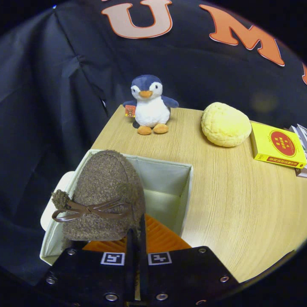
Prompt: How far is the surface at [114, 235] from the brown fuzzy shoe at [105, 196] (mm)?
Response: 46 mm

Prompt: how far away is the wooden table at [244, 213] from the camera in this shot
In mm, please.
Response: 289 mm

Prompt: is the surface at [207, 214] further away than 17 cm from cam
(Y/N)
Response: Y

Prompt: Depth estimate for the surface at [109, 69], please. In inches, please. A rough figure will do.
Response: 25 in

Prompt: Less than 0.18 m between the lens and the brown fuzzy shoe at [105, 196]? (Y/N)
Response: Y

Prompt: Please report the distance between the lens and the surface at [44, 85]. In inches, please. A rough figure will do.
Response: 19 in

